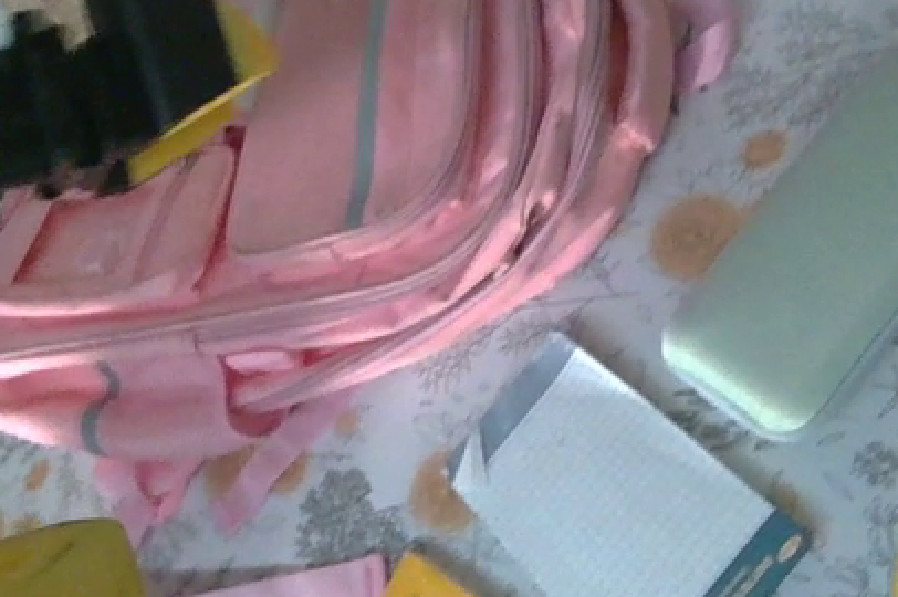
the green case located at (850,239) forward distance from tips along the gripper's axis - 23.4 cm
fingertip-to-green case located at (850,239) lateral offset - right 13.6 cm
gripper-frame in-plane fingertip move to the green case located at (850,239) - right 13.6 cm; down 7.6 cm
